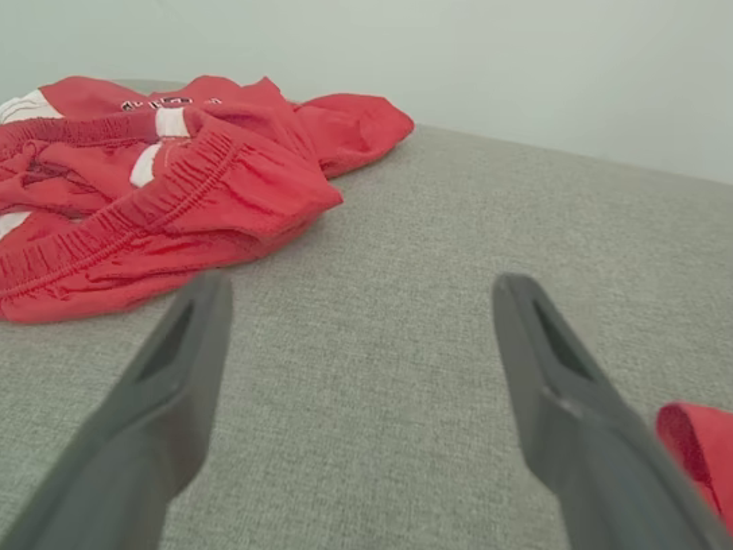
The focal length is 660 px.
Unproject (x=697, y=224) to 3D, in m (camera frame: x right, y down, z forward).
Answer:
(0.186, -0.029, 0.371)

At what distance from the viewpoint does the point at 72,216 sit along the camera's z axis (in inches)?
11.14

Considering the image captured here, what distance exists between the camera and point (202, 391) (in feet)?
0.29

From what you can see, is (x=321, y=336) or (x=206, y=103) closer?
(x=321, y=336)

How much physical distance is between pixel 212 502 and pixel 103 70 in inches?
23.68

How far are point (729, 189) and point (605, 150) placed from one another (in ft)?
0.73

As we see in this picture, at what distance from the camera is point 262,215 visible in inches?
10.56

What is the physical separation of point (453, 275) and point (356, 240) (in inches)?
1.95

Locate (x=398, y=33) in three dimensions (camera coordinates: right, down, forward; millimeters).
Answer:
(30, -228, 610)

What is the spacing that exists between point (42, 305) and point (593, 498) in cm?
22.6

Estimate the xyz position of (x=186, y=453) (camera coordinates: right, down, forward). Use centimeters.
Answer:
(-2.4, 2.4, 8.5)

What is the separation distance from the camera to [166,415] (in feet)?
0.26

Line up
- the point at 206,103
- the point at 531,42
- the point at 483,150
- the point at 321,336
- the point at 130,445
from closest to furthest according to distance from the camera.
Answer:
the point at 130,445 → the point at 321,336 → the point at 206,103 → the point at 483,150 → the point at 531,42

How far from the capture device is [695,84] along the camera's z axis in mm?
594

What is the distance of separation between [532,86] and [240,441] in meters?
0.51

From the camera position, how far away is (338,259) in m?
0.30

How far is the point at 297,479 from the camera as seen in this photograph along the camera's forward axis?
207mm

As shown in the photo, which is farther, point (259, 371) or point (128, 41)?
point (128, 41)

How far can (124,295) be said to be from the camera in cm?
24.9

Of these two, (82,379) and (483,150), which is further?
(483,150)

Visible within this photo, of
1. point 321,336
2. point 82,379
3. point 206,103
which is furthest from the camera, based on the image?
point 206,103

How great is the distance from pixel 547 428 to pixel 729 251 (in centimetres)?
31.4

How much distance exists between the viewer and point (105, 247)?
0.26 metres
